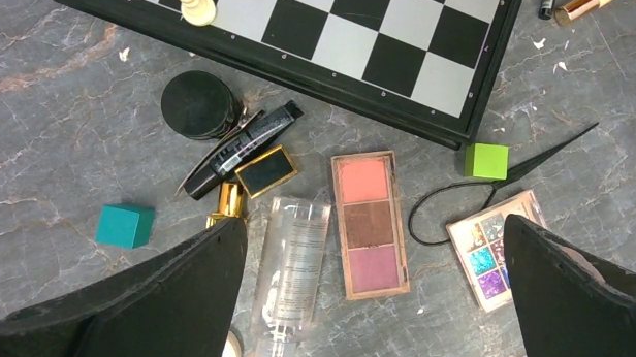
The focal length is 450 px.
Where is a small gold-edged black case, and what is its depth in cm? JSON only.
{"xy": [265, 171], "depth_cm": 30.9}
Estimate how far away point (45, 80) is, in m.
0.317
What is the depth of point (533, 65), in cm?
35.2
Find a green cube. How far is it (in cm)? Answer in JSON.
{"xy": [485, 161], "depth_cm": 32.0}
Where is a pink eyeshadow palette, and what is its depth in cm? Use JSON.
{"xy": [370, 223], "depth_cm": 32.8}
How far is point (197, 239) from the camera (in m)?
0.116
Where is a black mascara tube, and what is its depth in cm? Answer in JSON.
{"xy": [244, 145], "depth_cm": 30.9}
